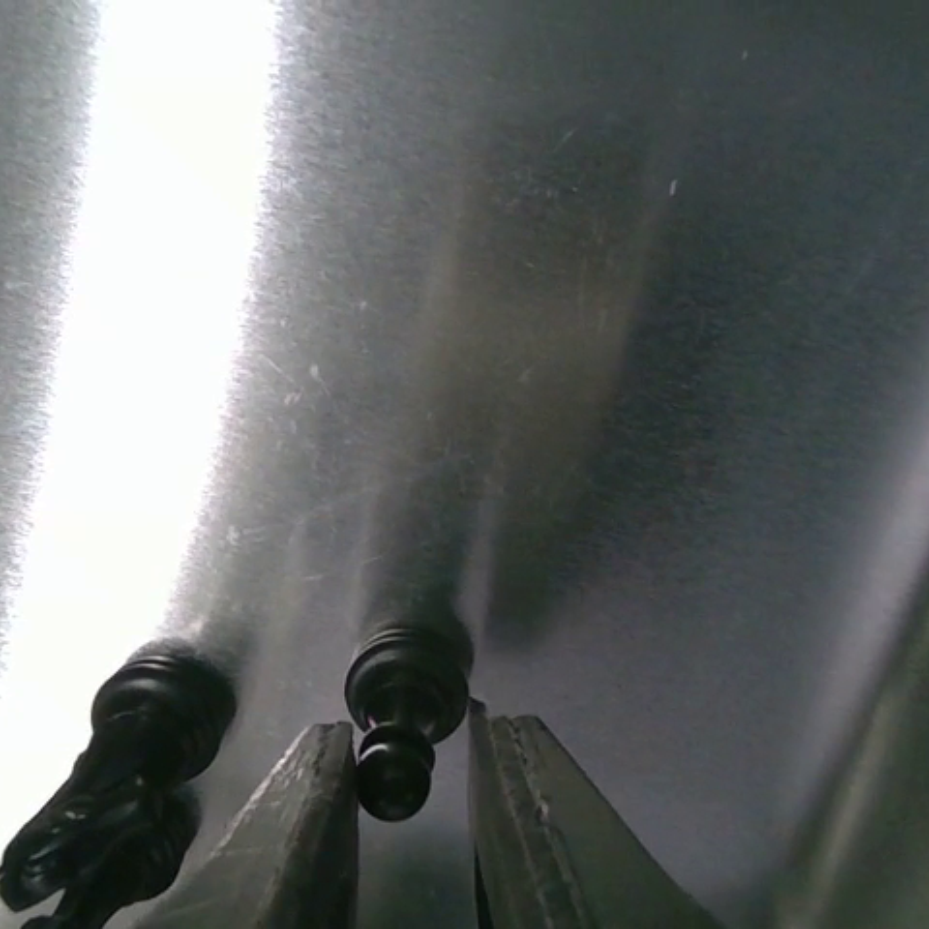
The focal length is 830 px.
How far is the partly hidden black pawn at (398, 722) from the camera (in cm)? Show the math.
Real size ≈ 1.2 cm
Edge pixels: (349, 707), (443, 737)
Apparent size = sqrt((443 - 349)^2 + (737 - 707)^2) = 99 px
Depth = focal length * real size / apparent size = 830 * 1.2 / 99 = 10.1 cm
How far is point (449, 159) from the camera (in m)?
0.089
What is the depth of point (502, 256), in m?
0.091
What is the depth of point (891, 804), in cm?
10.8
